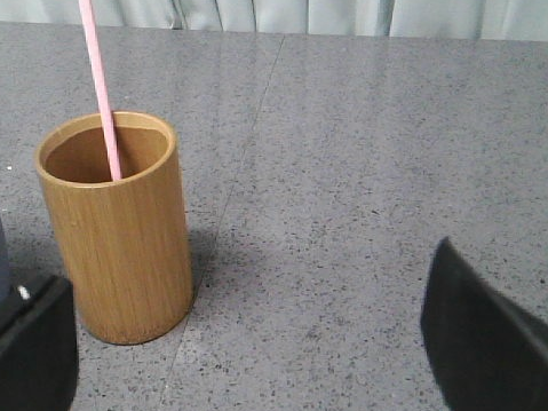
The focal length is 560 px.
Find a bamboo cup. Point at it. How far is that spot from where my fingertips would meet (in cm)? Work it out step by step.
Where the fingertips would meet: pixel (248, 309), depth ≈ 11.7 cm
Bamboo cup: pixel (119, 230), depth ≈ 31.4 cm
Ahead = object depth - fingertip depth = 31.4 - 11.7 = 19.7 cm
Right of the fingertips ≈ -6.7 cm
Down from the fingertips ≈ 1.0 cm
Distance = √(ahead² + right² + down²) = √(19.7² + (-6.7)² + 1.0²) = 20.8 cm
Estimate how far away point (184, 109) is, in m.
0.621
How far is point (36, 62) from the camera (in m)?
0.736
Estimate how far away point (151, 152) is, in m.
0.360
